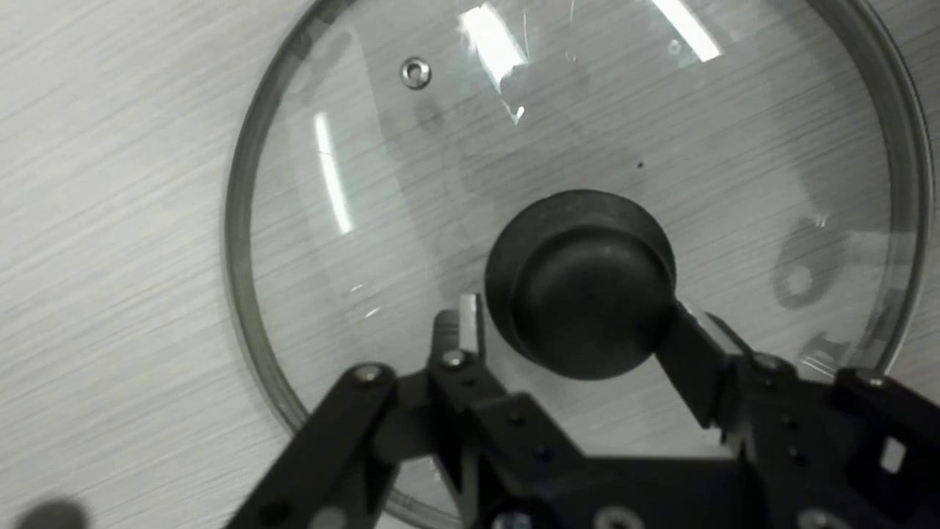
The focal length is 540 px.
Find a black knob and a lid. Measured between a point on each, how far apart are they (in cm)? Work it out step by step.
Black knob: at (582, 261), depth ≈ 14.6 cm
Lid: at (442, 111), depth ≈ 19.4 cm
Difference in the image plane ≈ 6.8 cm
Depth difference = 19.4 - 14.6 = 4.8 cm
Straight-line distance = sqrt(difference in the image plane^2 + depth difference^2) = sqrt(6.8^2 + 4.8^2) = 8.3 cm
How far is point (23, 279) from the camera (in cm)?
21.8
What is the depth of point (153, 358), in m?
0.225
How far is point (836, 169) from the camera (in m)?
0.194
